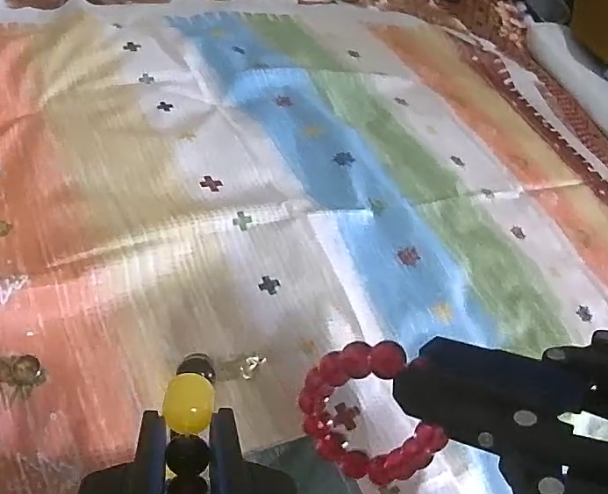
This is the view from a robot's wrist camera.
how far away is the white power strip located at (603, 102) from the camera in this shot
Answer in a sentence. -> From the lens, the white power strip located at (603, 102) is about 941 mm away.
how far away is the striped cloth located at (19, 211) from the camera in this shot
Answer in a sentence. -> From the lens, the striped cloth located at (19, 211) is about 368 mm away.
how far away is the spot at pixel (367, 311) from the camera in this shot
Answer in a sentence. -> From the lens, the spot at pixel (367, 311) is about 415 mm away.
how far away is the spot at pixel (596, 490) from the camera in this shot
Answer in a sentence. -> From the lens, the spot at pixel (596, 490) is about 109 mm away.
